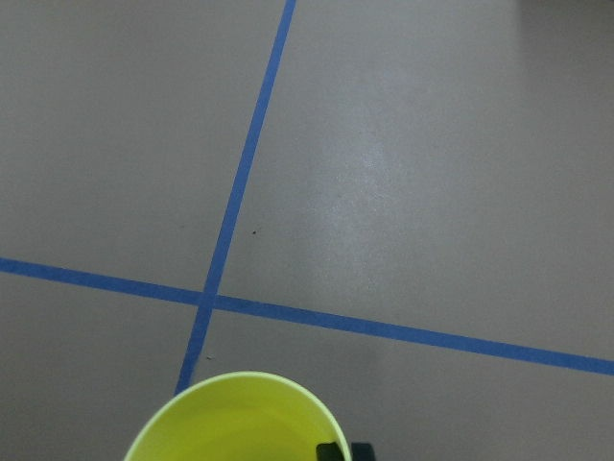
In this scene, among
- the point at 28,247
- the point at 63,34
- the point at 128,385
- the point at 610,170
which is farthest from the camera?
the point at 63,34

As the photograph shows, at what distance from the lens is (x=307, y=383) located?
291 millimetres

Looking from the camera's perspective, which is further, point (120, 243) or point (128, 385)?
point (120, 243)

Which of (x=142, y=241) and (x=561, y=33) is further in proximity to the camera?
(x=561, y=33)

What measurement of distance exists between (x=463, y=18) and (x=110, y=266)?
0.405m

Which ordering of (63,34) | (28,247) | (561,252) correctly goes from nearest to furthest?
(28,247)
(561,252)
(63,34)

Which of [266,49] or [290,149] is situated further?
[266,49]

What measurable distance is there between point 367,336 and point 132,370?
15.7cm

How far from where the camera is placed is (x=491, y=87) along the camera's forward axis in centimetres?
41.0

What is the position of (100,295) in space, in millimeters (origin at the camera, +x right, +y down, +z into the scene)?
(-143, 46, 306)

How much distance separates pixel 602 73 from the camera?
427 mm

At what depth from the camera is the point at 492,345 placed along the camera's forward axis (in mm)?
309

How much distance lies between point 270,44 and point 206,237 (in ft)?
0.669

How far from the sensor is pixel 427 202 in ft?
1.163

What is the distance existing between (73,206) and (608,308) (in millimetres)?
406

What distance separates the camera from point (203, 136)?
36.8 centimetres

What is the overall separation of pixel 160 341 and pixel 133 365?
0.022 meters

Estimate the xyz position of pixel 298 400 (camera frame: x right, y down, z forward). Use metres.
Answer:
(-0.003, 0.069, 0.176)

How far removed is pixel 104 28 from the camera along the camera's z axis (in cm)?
41.2

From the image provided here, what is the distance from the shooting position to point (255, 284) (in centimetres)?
31.7

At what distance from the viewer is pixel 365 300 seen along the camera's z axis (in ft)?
1.040

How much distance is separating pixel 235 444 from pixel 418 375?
146 millimetres

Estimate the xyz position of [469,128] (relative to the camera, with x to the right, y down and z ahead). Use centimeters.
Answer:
(14.3, -8.8, 38.9)
